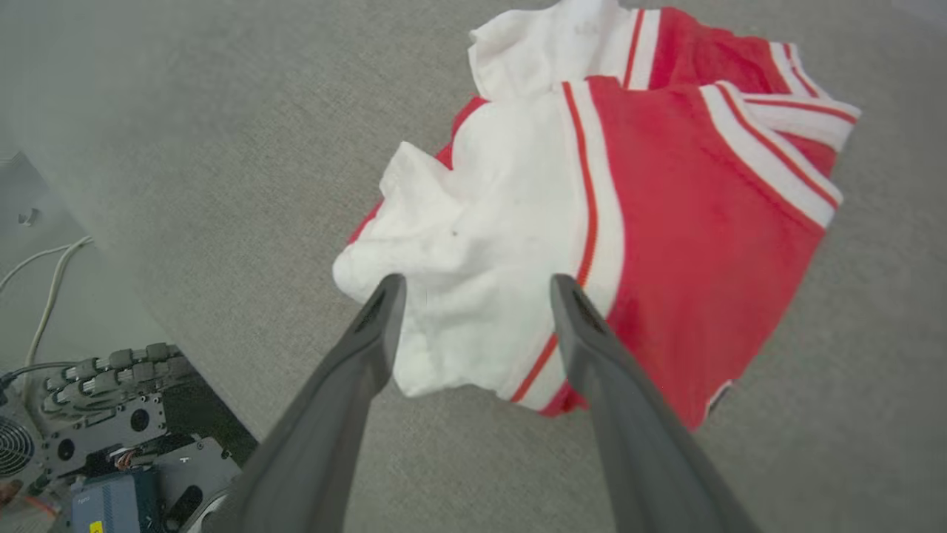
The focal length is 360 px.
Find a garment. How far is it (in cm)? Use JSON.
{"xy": [665, 223], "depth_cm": 13.5}
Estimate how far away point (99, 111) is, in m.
0.258
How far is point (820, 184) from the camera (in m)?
0.147
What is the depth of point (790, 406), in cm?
15.9
